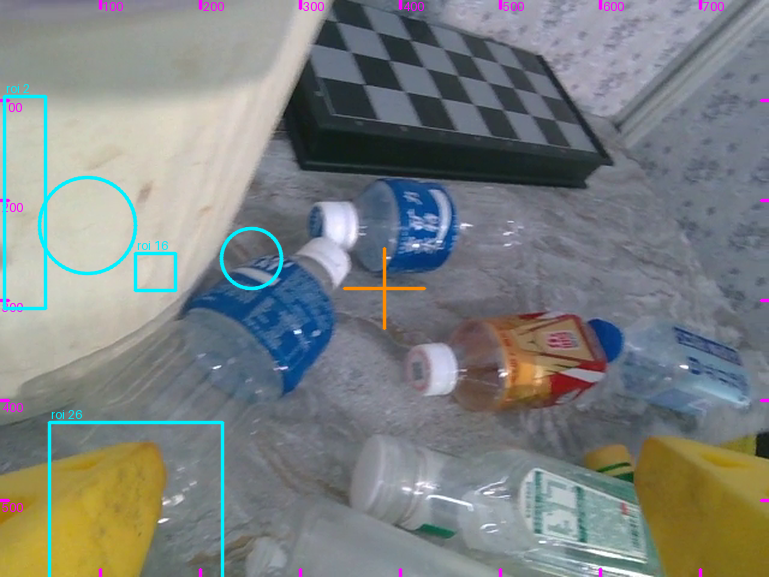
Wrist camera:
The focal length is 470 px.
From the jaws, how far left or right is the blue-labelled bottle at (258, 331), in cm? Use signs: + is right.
-6.0

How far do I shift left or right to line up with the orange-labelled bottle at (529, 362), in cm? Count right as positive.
+7.9

